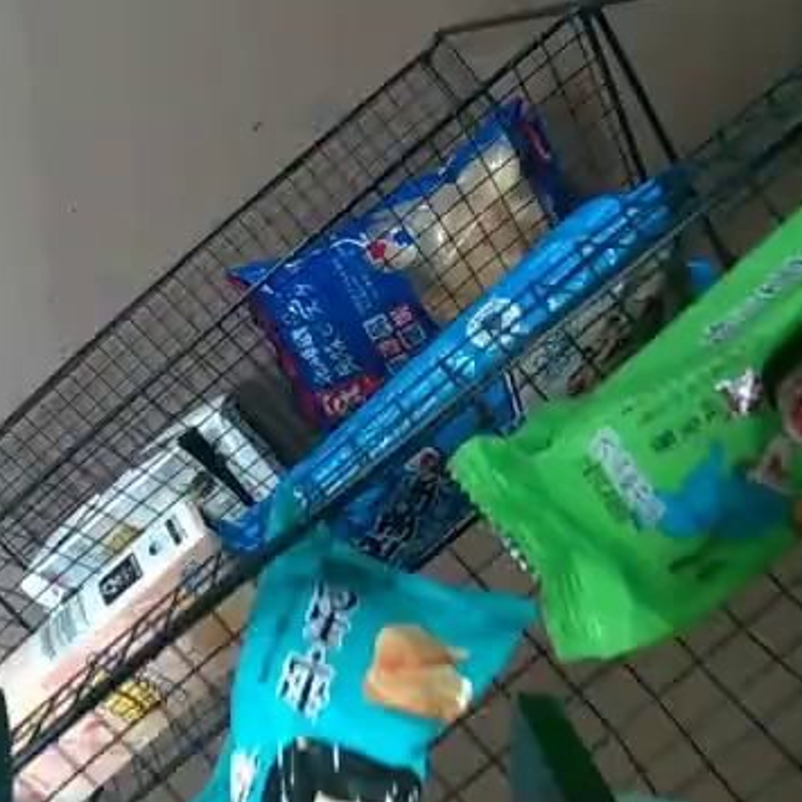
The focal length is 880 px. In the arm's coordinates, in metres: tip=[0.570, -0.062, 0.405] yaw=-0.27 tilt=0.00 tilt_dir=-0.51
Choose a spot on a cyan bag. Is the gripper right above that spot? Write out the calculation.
Cyan bag: at (312, 755)
Spot straight below the gripper: (268, 687)
Offset right in the image ≈ 0.009 m
Offset up in the image ≈ -0.013 m
Image right, in the arm's axes = (cos(yaw), sin(yaw)) = (cos(-0.27), sin(-0.27)) = (0.964, -0.267)
Image up, in the arm's axes = (-sin(yaw), cos(yaw)) = (0.267, 0.964)
Move = offset right · image right + offset up · image up = 0.009 · (0.964, -0.267) + (-0.013) · (0.267, 0.964) = (0.005, -0.015) m
Goal = tip + move = (0.570, -0.062) + (0.005, -0.015) = (0.575, -0.077) m
Distance to move = √(0.005² + (-0.015)²) = 0.016 m
Lined up (within 0.02 m)? 0.016 < 0.02, so yes
